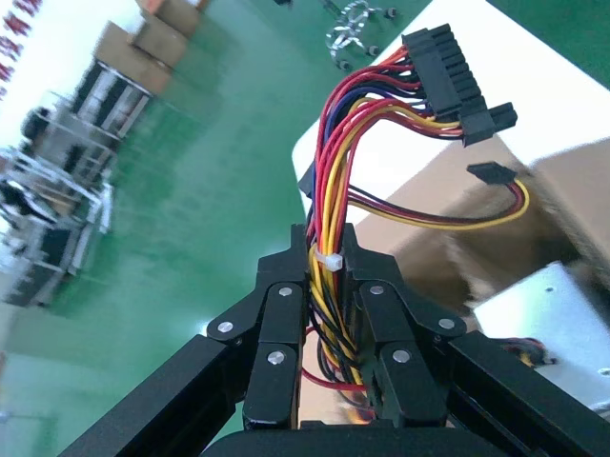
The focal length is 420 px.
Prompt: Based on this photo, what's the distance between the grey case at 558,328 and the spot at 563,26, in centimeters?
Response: ~155.6cm

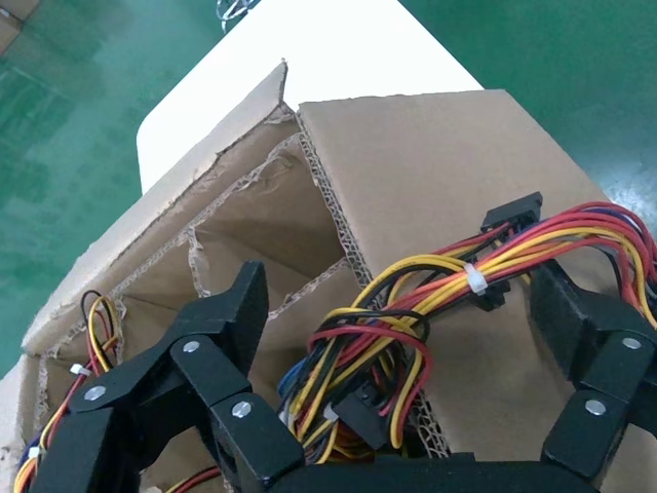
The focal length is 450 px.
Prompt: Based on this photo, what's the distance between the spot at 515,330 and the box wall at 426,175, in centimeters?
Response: ~8.2cm

